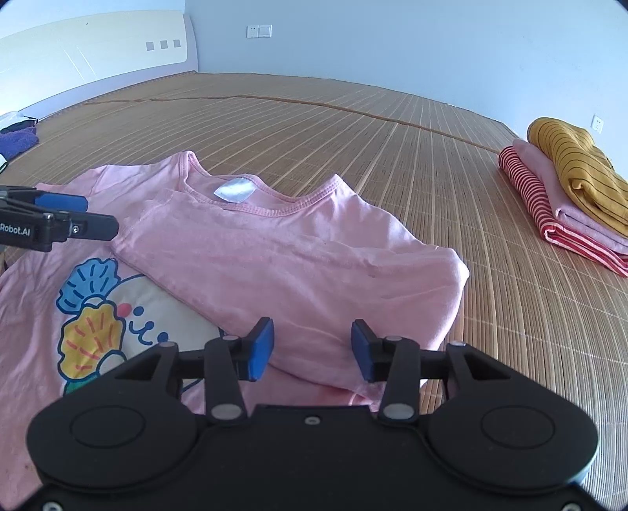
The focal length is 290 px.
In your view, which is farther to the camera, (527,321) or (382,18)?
(382,18)

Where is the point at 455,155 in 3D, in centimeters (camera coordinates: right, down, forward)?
(27.1, -19.4, 48.0)

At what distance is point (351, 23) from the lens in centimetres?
117.8

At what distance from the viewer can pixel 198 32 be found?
1.42 meters

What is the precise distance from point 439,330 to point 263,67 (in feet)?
5.97

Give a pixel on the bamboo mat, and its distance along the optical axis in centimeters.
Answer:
(353, 130), 51.1 centimeters

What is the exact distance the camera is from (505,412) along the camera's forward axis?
4.5cm

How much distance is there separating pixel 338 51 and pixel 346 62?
0.08m

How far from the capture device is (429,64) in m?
1.19

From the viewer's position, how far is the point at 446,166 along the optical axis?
414 millimetres

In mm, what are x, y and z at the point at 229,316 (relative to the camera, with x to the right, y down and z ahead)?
(-48, 34, 166)

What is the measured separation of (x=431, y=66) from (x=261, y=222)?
1513mm

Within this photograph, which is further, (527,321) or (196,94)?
(196,94)

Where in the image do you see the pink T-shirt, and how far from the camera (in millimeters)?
(275, 256), 208 millimeters

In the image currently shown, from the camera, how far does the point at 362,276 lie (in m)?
0.20

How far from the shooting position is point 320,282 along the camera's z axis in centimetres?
19.2

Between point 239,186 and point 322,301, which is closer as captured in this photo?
point 322,301

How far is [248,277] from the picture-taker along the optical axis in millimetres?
190

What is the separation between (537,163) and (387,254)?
0.33m
